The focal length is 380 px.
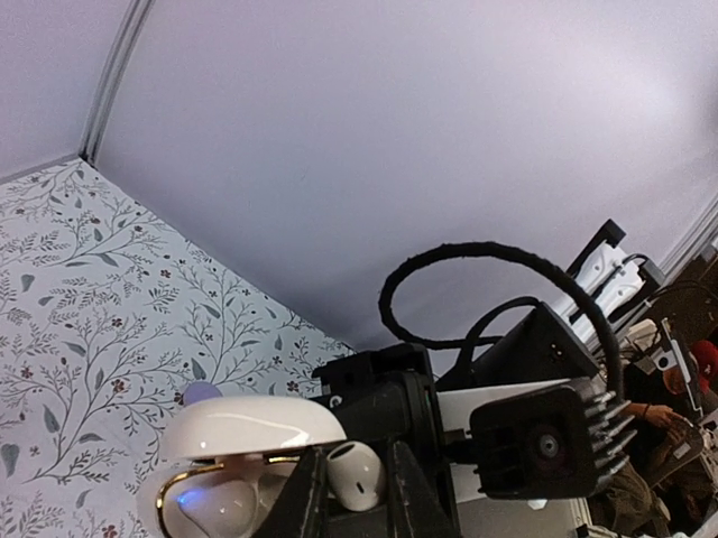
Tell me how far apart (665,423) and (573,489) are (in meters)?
1.691

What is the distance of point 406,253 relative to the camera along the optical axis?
2.027 ft

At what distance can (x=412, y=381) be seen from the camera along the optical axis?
0.147m

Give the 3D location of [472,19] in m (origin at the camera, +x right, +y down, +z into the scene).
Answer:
(0.168, -0.351, 0.456)

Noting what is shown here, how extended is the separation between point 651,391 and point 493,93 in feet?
5.190

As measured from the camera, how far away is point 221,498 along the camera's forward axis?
76mm

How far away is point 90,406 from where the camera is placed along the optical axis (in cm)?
31.0

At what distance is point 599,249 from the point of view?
33.9 cm

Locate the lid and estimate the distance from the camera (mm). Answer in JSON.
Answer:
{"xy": [249, 426], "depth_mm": 81}

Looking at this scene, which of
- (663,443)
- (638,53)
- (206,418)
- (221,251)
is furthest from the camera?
(663,443)

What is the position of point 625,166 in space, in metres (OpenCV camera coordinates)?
(0.431, -0.155, 0.494)

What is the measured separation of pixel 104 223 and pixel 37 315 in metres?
0.215

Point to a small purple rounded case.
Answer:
[200, 392]

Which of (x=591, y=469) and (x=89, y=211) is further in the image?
(x=89, y=211)

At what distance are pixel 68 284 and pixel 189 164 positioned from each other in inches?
12.19

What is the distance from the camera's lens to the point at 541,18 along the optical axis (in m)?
0.433

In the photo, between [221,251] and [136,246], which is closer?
[136,246]

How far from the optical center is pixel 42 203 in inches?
17.65

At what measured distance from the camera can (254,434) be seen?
81 millimetres
